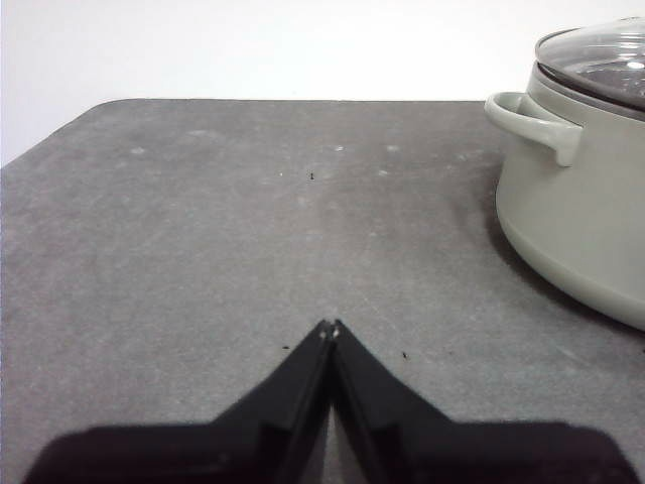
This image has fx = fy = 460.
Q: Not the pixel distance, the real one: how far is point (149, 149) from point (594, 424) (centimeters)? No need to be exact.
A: 51 cm
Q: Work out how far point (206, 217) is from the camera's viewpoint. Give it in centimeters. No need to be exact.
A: 41 cm
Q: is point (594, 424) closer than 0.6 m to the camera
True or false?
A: True
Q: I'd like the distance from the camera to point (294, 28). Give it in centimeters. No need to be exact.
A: 67 cm
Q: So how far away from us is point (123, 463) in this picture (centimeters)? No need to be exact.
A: 5 cm
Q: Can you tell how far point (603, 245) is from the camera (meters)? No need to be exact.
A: 0.26 m
